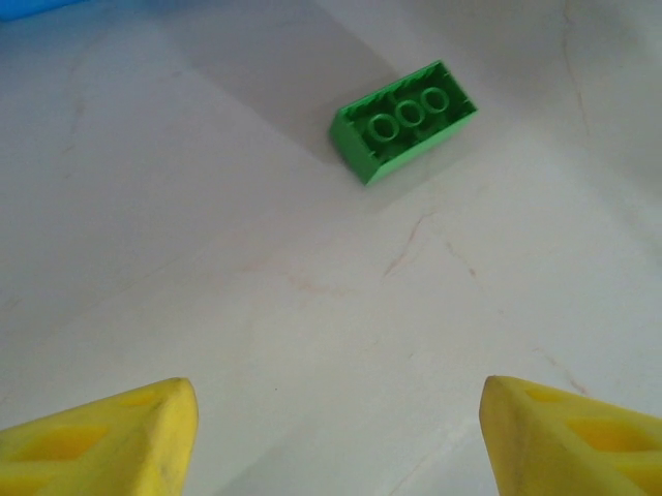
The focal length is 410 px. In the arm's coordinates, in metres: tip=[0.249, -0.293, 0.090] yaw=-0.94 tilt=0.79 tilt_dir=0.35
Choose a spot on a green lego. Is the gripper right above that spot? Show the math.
Green lego: pixel (396, 123)
Going straight down, the gripper lands at: (289, 389)
Gap right in the image ≈ 0.042 m
Gap up in the image ≈ 0.112 m
Image right, in the arm's axes = (cos(yaw), sin(yaw)) = (cos(-0.94), sin(-0.94)) = (0.590, -0.808)
Image up, in the arm's axes = (-sin(yaw), cos(yaw)) = (0.808, 0.590)
Move = gap right · image right + gap up · image up = 0.042 · (0.590, -0.808) + 0.112 · (0.808, 0.590) = (0.115, 0.032) m
Goal = tip + move = (0.249, -0.293) + (0.115, 0.032) = (0.364, -0.261) m
Distance to move = √(0.115² + 0.032²) = 0.119 m
Lined up (within 0.02 m)? 0.119 ≥ 0.02, so no
